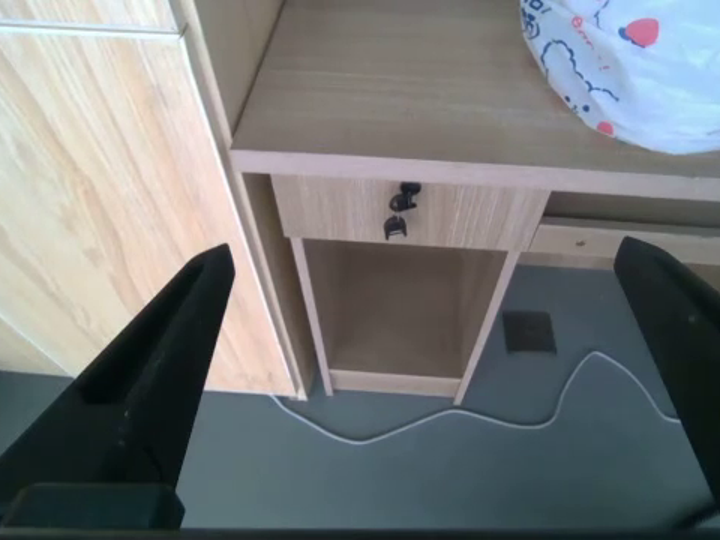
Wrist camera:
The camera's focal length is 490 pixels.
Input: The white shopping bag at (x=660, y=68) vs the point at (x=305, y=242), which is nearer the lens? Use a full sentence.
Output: The nearer to the camera, of the white shopping bag at (x=660, y=68) and the point at (x=305, y=242), is the white shopping bag at (x=660, y=68).
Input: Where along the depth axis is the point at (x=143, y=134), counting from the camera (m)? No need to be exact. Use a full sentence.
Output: Seen from the camera, the point at (x=143, y=134) lies at a depth of 0.48 metres.
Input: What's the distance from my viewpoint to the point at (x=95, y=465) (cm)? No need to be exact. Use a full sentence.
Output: The depth of the point at (x=95, y=465) is 7 centimetres.
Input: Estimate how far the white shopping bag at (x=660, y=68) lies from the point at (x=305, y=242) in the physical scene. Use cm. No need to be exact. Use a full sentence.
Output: Measured point to point, the point at (x=305, y=242) and the white shopping bag at (x=660, y=68) are 41 centimetres apart.
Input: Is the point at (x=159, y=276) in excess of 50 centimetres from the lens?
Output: Yes.
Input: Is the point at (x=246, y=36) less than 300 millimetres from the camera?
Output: No.
